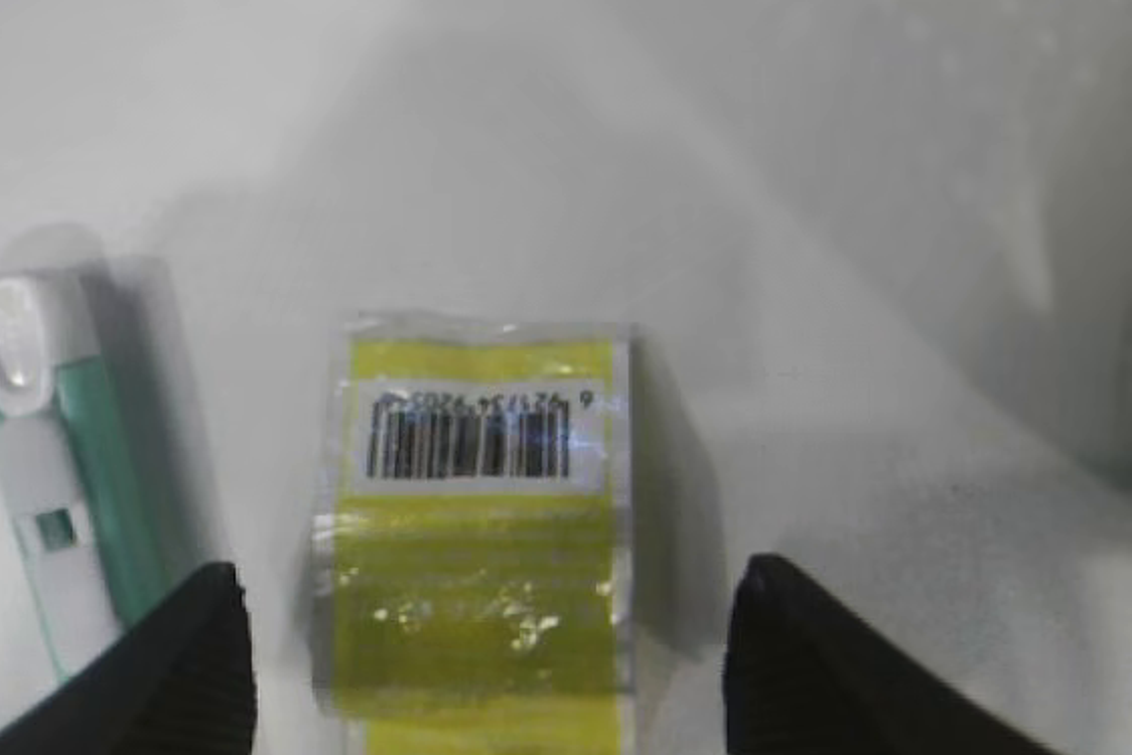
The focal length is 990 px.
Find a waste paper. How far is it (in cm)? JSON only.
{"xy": [480, 621], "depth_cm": 11.6}
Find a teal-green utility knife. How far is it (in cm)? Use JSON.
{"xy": [83, 520], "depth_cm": 12.1}
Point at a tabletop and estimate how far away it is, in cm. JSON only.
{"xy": [446, 117], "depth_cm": 12.6}
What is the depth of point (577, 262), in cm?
12.6
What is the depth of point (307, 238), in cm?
12.8
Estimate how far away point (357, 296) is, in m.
0.129
